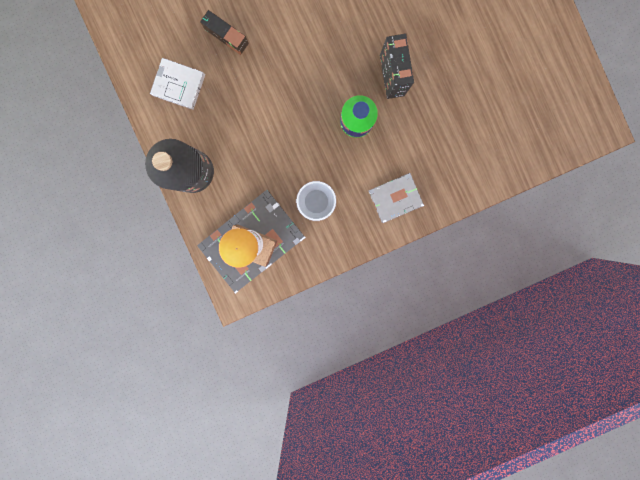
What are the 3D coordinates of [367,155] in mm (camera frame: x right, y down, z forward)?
(96, -171, 1590)

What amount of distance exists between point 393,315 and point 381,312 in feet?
0.116

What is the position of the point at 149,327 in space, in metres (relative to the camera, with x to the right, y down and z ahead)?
(-0.486, 0.249, 2.232)

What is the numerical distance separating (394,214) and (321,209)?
0.486 feet

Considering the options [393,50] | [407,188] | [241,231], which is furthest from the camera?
[407,188]

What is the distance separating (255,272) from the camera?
5.152 feet

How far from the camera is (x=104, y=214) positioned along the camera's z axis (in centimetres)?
222.2

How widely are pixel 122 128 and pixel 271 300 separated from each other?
2.895 ft

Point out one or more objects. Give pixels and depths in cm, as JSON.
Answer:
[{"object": "box", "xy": [224, 32], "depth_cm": 151.5}]

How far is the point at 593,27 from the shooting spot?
2.204 metres

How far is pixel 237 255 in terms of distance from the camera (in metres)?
1.287

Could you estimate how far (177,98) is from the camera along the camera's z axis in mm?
1558

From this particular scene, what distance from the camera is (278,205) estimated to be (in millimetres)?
1566

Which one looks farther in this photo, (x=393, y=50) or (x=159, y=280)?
(x=159, y=280)

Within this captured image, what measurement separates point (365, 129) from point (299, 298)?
0.862m

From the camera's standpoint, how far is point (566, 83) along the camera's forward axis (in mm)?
1585

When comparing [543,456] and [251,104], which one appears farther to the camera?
[251,104]

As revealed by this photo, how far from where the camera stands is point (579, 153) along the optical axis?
5.217 feet
